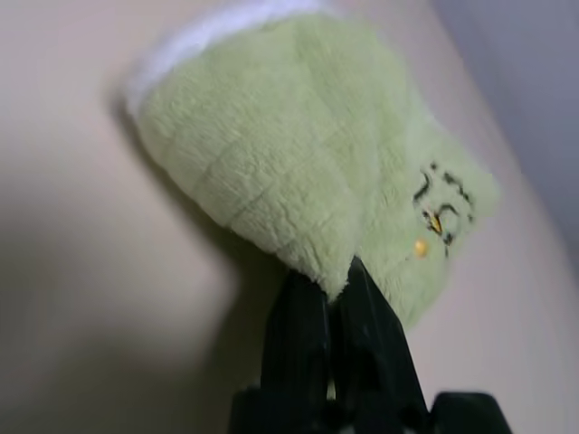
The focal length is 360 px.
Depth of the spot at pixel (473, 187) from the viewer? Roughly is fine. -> 166 mm.
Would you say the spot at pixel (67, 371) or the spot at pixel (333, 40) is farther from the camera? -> The spot at pixel (333, 40).
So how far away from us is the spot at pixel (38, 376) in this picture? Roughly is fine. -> 74 mm.
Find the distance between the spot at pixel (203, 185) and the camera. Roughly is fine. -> 94 mm.
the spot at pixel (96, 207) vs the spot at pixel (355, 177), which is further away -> The spot at pixel (355, 177).
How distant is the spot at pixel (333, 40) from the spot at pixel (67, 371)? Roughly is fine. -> 122 mm.
